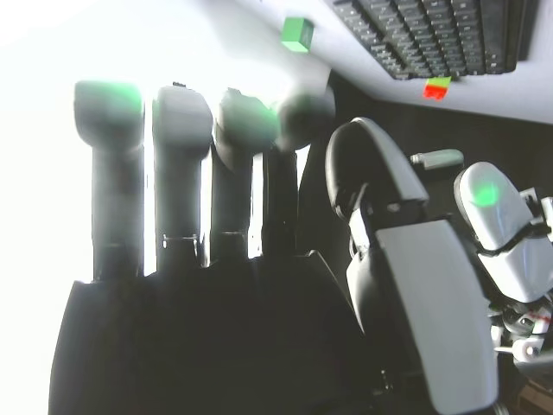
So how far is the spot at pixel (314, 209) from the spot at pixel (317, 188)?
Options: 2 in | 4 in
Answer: 2 in
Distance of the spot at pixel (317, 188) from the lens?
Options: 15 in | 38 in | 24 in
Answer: 24 in
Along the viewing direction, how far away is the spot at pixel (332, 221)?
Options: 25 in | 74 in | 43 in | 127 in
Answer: 25 in
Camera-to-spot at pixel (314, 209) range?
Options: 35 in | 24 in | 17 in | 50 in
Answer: 24 in
